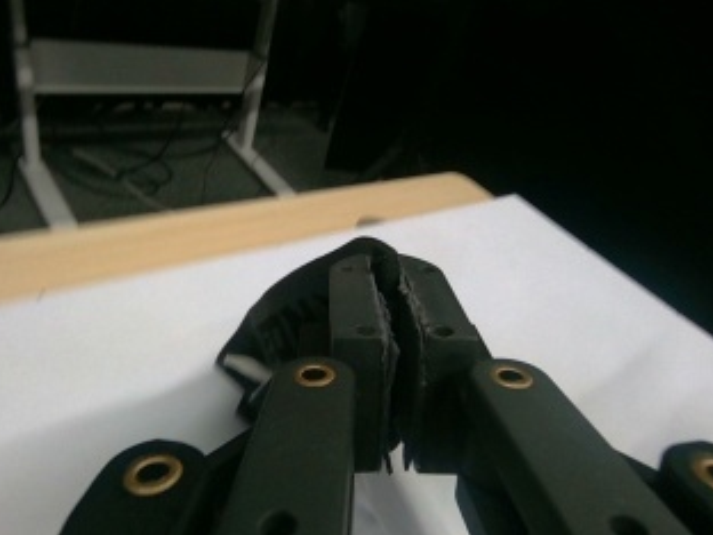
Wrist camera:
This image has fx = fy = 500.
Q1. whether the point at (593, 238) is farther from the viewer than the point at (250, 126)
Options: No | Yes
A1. No

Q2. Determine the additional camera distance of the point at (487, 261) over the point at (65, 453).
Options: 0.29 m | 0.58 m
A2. 0.29 m

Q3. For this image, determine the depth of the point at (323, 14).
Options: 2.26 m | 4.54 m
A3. 2.26 m

